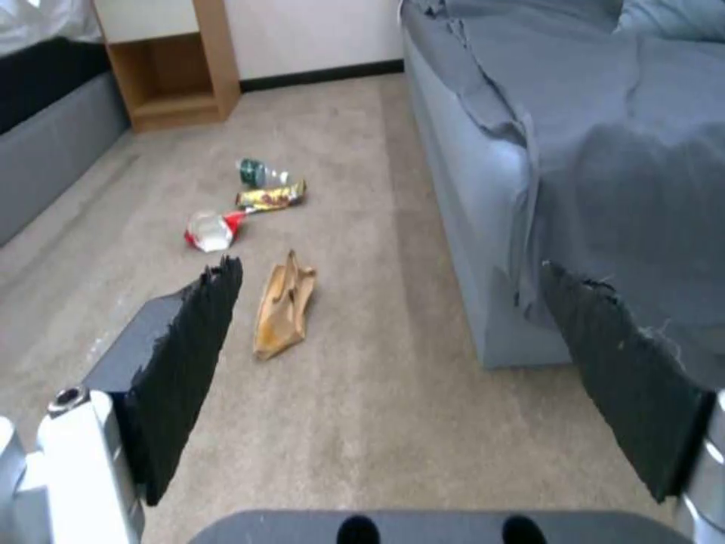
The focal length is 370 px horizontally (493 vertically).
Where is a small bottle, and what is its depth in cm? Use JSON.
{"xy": [255, 172], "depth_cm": 111.2}
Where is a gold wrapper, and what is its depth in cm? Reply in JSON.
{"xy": [273, 199], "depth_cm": 106.4}
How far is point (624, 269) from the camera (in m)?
0.441
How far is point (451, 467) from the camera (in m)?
0.534
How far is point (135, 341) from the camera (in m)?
0.080
